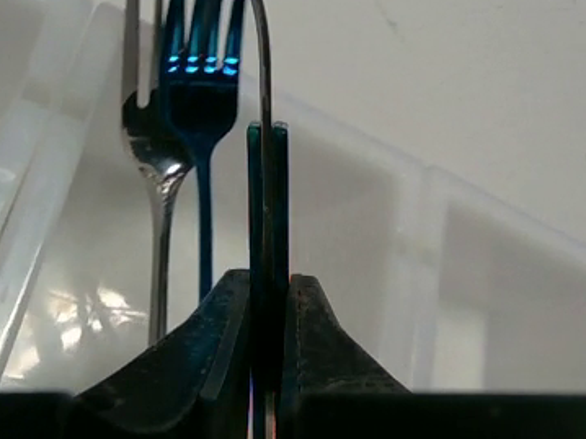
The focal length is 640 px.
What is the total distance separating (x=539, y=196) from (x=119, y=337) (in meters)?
0.263

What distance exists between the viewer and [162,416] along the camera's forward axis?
0.070 metres

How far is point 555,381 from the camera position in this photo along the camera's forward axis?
27.9cm

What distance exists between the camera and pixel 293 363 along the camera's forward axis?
92 mm

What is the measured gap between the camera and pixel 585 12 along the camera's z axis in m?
0.468

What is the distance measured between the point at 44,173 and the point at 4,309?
35 mm

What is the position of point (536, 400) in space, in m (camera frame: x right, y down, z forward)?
(0.013, 0.010, 0.034)

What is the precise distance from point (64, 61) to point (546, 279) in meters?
0.206

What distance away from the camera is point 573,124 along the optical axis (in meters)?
0.419

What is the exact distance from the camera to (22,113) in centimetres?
16.2

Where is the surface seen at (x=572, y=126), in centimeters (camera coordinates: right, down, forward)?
(18.3, -6.1, 41.8)

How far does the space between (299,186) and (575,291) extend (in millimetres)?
131

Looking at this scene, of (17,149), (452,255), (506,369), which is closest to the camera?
(17,149)

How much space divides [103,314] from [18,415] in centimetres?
20.6

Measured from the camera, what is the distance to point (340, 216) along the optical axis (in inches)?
8.91

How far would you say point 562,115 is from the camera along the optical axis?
1.365ft

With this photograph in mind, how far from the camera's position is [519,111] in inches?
15.53

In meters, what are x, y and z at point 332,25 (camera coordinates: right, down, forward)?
(0.020, -0.101, 0.334)

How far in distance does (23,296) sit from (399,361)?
4.25 inches

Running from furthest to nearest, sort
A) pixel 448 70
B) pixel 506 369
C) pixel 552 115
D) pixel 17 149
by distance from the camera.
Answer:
pixel 552 115 > pixel 448 70 > pixel 506 369 > pixel 17 149

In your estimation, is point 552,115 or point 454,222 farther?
point 552,115

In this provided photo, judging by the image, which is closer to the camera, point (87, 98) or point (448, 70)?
point (87, 98)

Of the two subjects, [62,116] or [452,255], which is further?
[452,255]
